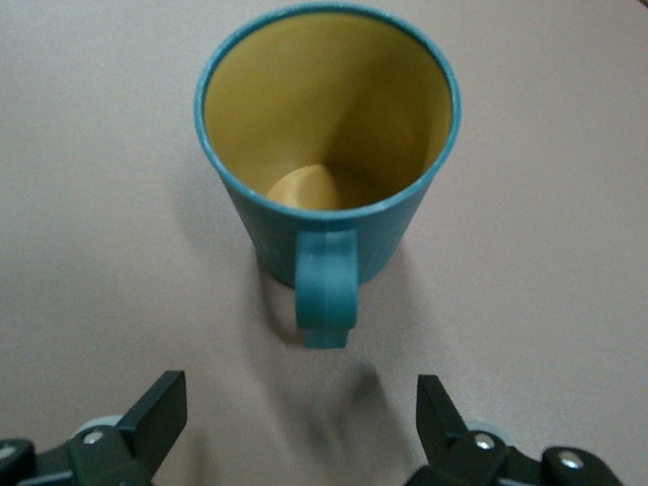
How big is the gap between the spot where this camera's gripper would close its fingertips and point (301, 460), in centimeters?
2.8

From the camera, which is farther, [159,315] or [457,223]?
[457,223]

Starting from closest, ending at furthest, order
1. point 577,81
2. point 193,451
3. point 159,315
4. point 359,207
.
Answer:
1. point 193,451
2. point 159,315
3. point 359,207
4. point 577,81

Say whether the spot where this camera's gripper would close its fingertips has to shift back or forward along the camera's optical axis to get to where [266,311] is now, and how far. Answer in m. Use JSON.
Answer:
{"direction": "forward", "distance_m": 0.026}

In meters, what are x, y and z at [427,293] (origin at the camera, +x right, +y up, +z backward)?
(0.050, -0.023, -0.195)

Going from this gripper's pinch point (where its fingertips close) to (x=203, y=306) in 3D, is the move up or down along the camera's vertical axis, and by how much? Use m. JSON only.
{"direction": "up", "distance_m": 0.034}

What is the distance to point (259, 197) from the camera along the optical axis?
0.351ft

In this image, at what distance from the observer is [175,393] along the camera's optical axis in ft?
0.461

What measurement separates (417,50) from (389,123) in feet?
0.135

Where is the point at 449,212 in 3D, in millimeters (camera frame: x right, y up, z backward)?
(66, 19, -212)

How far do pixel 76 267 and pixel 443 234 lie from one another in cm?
18.9

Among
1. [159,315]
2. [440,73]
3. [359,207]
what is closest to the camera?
[440,73]

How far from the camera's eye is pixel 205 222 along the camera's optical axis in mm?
207

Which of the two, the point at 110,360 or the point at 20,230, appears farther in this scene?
the point at 20,230

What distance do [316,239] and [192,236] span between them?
11.5cm

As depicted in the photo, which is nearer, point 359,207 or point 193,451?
point 193,451

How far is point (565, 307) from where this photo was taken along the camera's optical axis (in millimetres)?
193

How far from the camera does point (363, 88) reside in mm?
159

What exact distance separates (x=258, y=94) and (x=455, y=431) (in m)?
0.134

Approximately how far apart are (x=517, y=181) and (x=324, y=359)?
0.477 ft

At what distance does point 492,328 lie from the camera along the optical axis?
0.188 m

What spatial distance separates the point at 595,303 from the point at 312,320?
6.33 inches

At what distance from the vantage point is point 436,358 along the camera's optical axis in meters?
0.183

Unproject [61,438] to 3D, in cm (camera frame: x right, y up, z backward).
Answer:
(-11.4, -8.2, -16.7)

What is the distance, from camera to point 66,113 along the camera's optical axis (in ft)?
0.763

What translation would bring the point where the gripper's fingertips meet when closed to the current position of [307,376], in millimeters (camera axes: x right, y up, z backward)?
(1, 3, -15)

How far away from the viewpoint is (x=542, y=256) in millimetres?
203
